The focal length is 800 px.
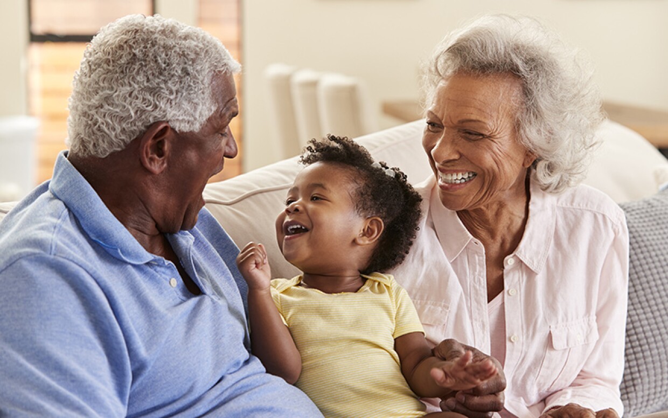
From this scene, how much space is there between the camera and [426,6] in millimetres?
5859

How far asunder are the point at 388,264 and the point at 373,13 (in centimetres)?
435

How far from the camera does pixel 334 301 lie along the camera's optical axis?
1590 mm

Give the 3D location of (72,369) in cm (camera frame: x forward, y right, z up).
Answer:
(108, -35, -22)

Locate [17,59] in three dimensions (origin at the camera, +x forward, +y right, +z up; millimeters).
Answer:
(4859, -1916, 907)

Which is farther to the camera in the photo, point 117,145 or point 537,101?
point 537,101

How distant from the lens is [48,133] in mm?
5719

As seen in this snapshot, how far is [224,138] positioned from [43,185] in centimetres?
32

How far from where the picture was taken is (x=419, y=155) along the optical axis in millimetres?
2051

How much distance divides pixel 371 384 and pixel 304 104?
310cm

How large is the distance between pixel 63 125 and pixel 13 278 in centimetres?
492

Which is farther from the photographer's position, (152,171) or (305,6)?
(305,6)

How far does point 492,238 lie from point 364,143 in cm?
41

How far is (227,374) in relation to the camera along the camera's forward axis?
1.37m

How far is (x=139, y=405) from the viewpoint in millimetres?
1229

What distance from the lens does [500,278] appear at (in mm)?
1779

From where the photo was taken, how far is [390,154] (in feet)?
6.55

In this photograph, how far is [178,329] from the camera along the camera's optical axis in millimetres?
1283

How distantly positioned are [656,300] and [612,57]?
458cm

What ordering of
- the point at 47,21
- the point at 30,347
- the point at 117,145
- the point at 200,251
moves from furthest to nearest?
the point at 47,21, the point at 200,251, the point at 117,145, the point at 30,347

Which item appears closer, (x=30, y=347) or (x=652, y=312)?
(x=30, y=347)

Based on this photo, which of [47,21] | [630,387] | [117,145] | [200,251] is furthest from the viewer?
[47,21]

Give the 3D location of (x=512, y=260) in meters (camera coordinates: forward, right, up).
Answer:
(1.76, 0.39, -0.11)
